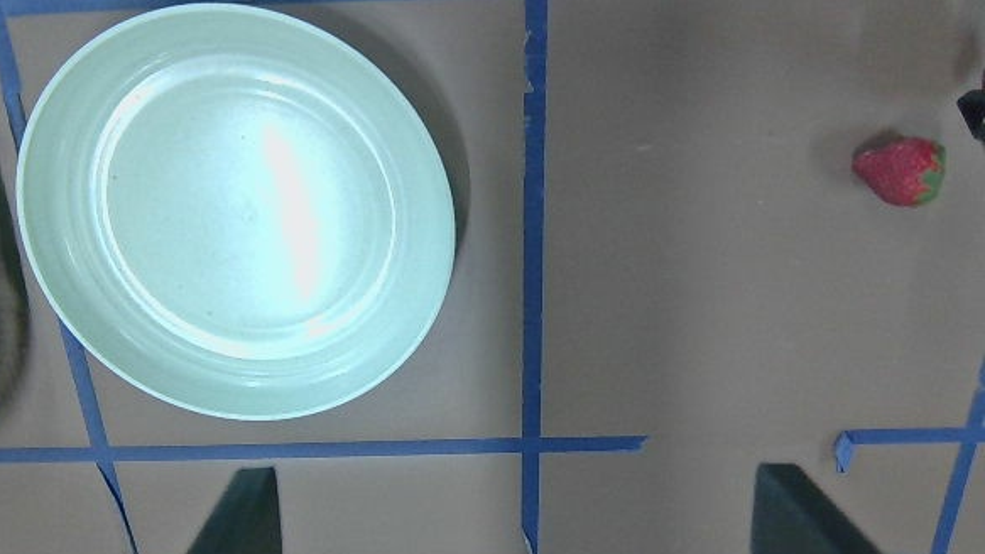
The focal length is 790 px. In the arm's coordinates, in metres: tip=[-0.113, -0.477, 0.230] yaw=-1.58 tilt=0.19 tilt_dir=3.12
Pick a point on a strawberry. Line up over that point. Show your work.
Strawberry: at (901, 169)
Spot straight below the gripper: (492, 187)
Error right in the image ≈ 0.176 m
Error up in the image ≈ 0.012 m
Image right, in the arm's axes = (cos(yaw), sin(yaw)) = (cos(-1.58), sin(-1.58)) = (-0.009, -1.000)
Image up, in the arm's axes = (-sin(yaw), cos(yaw)) = (1.000, -0.009)
Move = error right × image right + error up × image up = 0.176 × (-0.009, -1.000) + 0.012 × (1.000, -0.009) = (0.010, -0.176) m
New position = tip + move = (-0.113, -0.477) + (0.010, -0.176) = (-0.103, -0.653) m
Length of the move = √(0.010² + (-0.176)²) = 0.176 m
Lined up before moving (within 0.02 m)? 0.176 ≥ 0.02, so no
